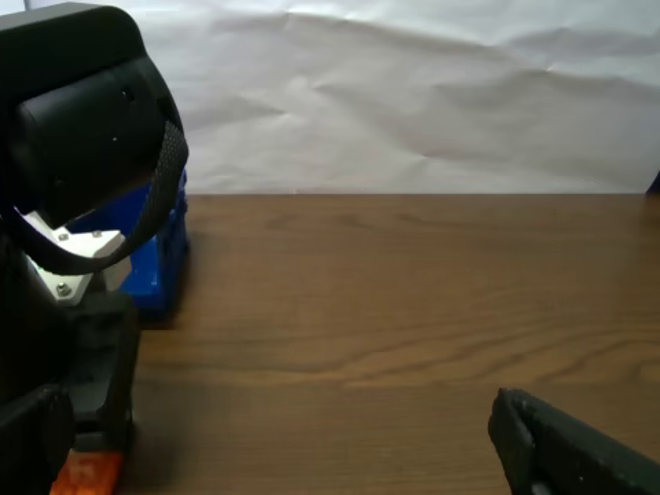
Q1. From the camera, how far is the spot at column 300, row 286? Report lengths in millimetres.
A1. 432 millimetres.

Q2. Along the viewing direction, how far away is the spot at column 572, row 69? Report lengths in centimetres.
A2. 57.4 centimetres.

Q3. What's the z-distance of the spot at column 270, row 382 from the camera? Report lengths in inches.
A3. 12.6 inches.

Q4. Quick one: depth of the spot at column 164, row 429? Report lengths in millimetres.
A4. 278 millimetres.

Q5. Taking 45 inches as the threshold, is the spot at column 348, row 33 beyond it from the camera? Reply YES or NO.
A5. NO.

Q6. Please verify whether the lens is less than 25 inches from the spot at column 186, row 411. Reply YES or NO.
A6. YES.

